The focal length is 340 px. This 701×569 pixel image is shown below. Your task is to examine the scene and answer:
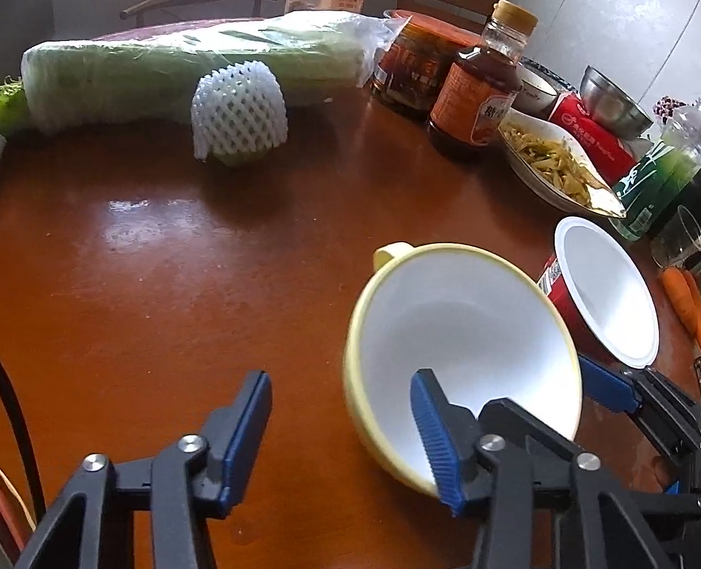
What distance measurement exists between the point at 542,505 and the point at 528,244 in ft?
0.739

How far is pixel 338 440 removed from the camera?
141 millimetres

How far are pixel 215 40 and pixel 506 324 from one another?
268mm

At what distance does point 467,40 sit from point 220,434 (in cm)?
33.8

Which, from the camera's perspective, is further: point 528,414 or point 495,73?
point 495,73

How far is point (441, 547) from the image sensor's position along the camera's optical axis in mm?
121

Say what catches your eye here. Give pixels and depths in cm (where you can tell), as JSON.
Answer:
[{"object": "wrapped cabbage", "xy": [190, 67], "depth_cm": 17.3}, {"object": "green bottle", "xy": [667, 167]}, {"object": "foam-netted fruit", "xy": [240, 111], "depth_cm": 17.2}]

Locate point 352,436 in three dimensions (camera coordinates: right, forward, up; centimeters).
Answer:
(0.1, 14.3, -6.9)

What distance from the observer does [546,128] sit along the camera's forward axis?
0.338m

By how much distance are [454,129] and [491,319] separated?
0.589 ft

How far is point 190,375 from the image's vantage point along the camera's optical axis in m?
0.139

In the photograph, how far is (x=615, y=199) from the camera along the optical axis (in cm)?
28.7

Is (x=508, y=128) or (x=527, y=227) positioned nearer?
(x=527, y=227)

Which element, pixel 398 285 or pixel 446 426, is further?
pixel 398 285

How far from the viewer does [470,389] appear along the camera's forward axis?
0.511 feet

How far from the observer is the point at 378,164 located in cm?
24.9

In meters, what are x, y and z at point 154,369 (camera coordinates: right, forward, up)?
(-0.090, 0.135, -0.039)

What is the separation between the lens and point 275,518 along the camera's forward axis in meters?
0.116
